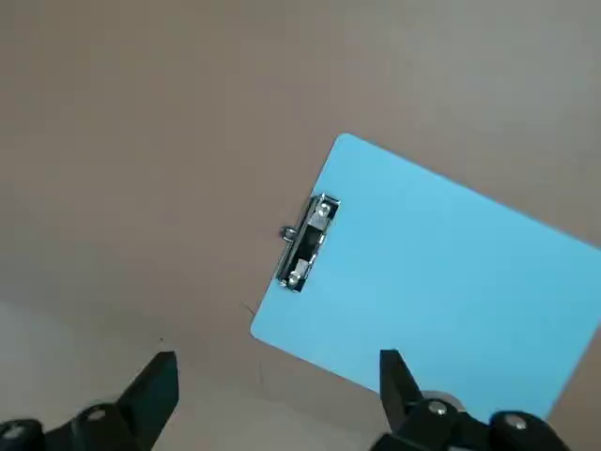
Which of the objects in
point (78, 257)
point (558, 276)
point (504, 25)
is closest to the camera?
point (504, 25)

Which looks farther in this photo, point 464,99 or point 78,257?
point 78,257

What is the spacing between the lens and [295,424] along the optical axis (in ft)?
1.211

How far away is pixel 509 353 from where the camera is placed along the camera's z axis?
0.349 metres

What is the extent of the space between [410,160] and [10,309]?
430mm

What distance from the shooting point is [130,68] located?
1.117 feet

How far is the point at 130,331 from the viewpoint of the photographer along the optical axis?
1.210 ft

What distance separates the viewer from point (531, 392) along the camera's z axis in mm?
351

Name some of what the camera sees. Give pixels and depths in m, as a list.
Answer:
- clipboard (441,272): 0.347 m

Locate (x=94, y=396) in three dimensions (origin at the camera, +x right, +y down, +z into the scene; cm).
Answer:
(-21.8, 17.8, 37.8)

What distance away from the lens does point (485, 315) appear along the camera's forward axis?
34.7 cm

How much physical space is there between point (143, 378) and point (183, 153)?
266 millimetres

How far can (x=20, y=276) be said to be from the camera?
0.369 meters

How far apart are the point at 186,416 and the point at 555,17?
514mm

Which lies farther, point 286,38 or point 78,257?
point 78,257

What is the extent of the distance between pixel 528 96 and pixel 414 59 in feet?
0.352

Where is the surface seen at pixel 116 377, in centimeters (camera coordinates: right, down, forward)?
(-19.2, 15.6, 37.4)

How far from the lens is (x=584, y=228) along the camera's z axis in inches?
13.13
